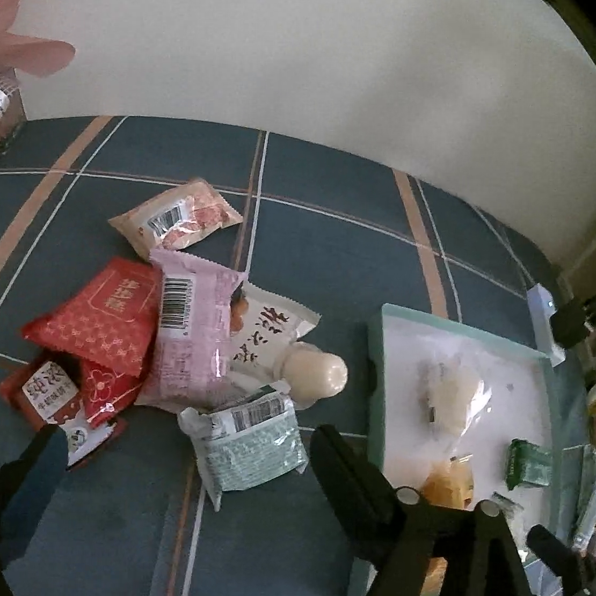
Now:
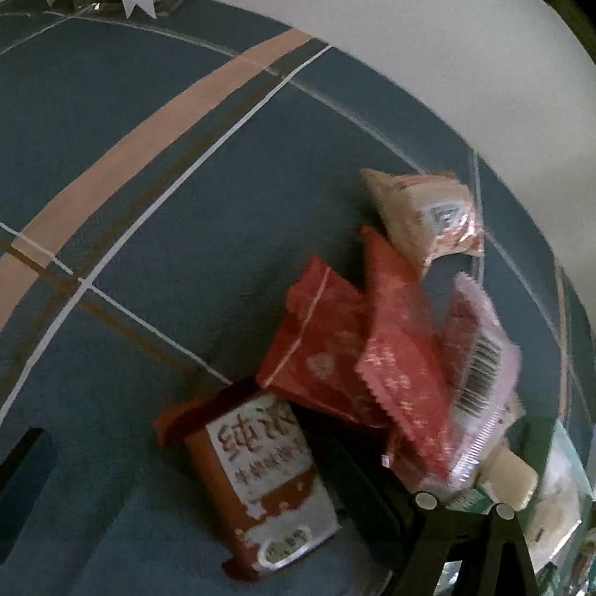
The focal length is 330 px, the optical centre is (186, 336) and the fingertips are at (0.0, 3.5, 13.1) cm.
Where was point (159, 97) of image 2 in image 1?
[3, 223]
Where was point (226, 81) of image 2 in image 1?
[41, 194]
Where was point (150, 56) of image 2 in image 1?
out of view
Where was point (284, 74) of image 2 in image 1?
[78, 170]
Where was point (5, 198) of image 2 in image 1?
out of view
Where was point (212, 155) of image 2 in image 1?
[32, 252]
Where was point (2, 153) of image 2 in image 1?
out of view
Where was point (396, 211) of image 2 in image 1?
[130, 234]
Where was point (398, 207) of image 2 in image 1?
[130, 231]
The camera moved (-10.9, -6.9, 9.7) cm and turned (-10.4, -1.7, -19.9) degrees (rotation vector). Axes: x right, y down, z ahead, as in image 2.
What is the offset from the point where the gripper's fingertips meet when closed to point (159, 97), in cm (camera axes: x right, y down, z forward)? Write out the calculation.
Same point in image 1: (3, 223)
Lens distortion: too large to triangulate
Depth by eye ≈ 16.8 cm
Right of the camera ≈ -1.7 cm
Down from the camera ≈ -15.1 cm
Offset = (right, down, depth) - fingertips = (-1.7, -15.1, 16.8) - (0.0, 3.5, 13.1) = (-1.7, -18.6, 3.7) cm
Between the fingers? no
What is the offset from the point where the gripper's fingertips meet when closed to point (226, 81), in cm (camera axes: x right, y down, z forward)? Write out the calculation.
Same point in image 1: (41, 194)
Lens distortion: too large to triangulate
Depth by eye ≈ 18.0 cm
Right of the camera ≈ 2.8 cm
Down from the camera ≈ -18.0 cm
Offset = (right, down, depth) - fingertips = (2.8, -18.0, 18.0) - (0.0, 3.5, 13.1) = (2.8, -21.5, 4.9) cm
Between the fingers? no
